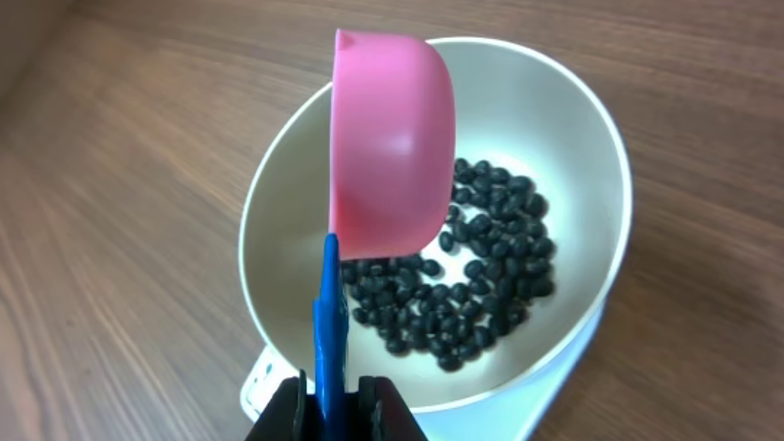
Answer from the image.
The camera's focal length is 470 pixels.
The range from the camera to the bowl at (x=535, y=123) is 21.1 cm.
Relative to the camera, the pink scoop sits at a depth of 12.5 cm.
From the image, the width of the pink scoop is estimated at 3.5 cm.
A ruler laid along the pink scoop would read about 6.4 cm.
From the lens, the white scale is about 22.3 cm away.
